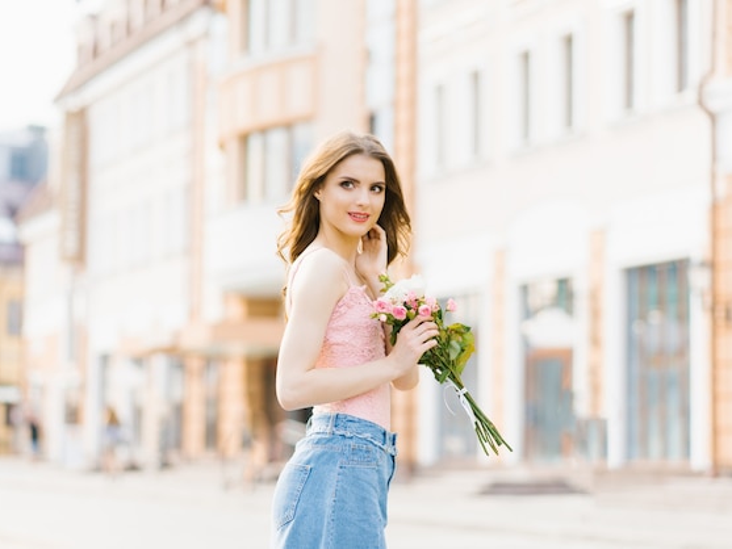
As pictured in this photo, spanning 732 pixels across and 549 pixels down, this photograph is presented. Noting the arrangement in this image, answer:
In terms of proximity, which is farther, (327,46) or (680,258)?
(327,46)

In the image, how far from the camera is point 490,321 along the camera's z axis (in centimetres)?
2765

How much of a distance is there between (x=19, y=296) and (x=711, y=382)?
171 feet

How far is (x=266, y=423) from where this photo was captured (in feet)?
97.1

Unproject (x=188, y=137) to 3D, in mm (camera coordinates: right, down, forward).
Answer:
(-4033, -3122, 40268)

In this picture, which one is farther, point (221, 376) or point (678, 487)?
point (221, 376)

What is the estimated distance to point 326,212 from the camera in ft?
13.4

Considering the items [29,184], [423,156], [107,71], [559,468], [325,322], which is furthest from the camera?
[29,184]

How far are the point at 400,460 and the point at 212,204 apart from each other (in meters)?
11.5

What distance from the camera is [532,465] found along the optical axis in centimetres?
2607

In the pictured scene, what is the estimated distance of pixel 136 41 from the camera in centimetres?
4398

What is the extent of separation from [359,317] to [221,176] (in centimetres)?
3406

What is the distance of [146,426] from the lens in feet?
138

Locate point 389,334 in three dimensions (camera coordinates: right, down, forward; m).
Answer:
(0.05, 0.14, 4.05)

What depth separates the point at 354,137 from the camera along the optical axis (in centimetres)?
405

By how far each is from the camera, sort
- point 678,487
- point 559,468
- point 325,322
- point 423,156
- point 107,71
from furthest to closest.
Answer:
point 107,71 → point 423,156 → point 559,468 → point 678,487 → point 325,322

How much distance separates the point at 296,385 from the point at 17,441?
62.0m

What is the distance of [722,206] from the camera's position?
21.8m

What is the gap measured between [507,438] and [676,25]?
6.95 m

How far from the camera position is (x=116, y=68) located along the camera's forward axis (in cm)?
4610

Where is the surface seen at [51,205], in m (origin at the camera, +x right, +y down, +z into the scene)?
(-9.86, -2.17, 55.59)

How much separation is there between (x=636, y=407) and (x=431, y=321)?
65.5ft

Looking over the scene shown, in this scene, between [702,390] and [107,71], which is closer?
[702,390]
